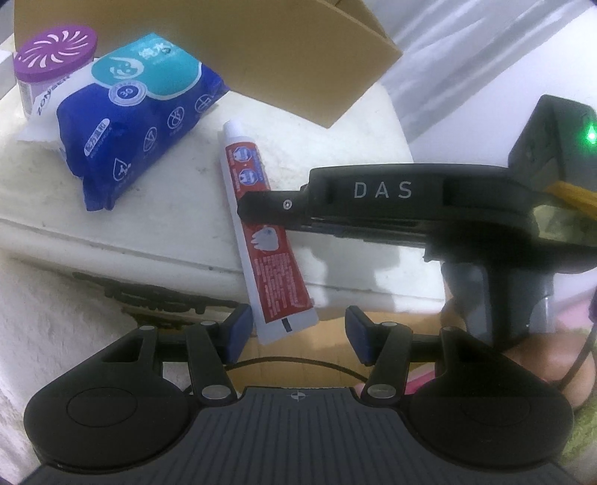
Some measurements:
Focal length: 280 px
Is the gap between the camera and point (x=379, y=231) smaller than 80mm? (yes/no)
no
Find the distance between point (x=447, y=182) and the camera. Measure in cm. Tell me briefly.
From the viewpoint of this photo, point (x=447, y=182) is 8.7cm away.
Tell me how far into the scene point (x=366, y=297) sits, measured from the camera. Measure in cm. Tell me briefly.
Relative to the camera, point (x=366, y=297) sits at a depth of 24.0cm.
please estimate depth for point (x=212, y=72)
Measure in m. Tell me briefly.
Point (x=212, y=72) sits 0.166m from the camera.
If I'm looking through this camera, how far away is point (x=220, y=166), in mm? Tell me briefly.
Point (x=220, y=166) appears at a camera distance of 208mm.
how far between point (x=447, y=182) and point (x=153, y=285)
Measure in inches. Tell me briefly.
As the crow flies, point (x=447, y=182) to point (x=153, y=285) is 6.8in.
